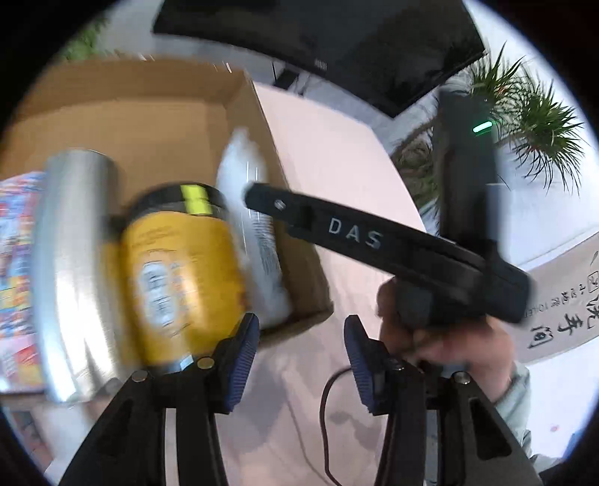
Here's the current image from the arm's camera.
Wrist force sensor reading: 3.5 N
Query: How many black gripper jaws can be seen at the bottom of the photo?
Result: Two jaws
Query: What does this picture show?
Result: A cardboard box holding a yellow container, a silver cylinder and other packages sits on a pale pink table, while a hand holds a black device marked DAS beside it.
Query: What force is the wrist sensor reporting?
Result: The wrist sensor is reporting 3.5 N.
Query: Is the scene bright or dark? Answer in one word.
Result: Bright
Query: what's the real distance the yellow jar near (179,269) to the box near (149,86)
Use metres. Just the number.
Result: 0.297
